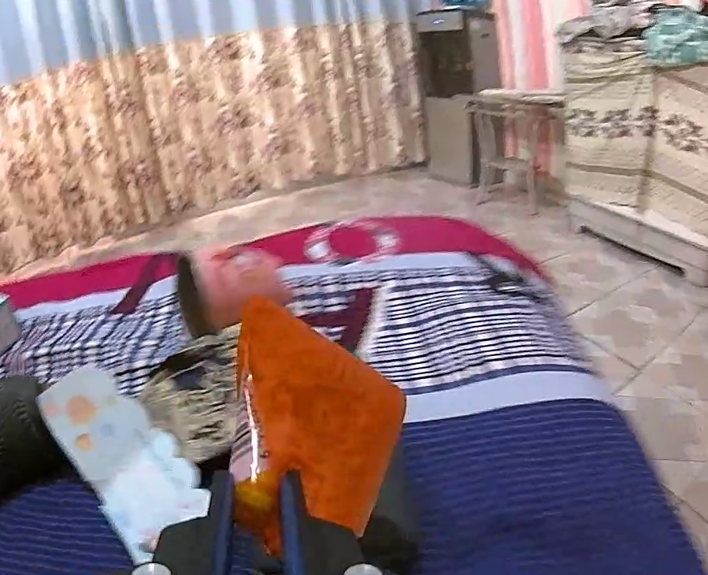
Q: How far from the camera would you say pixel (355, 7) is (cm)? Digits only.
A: 246.5
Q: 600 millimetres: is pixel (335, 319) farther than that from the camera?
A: No
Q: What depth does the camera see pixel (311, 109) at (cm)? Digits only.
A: 259.6
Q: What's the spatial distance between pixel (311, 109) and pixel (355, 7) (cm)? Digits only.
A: 68.9
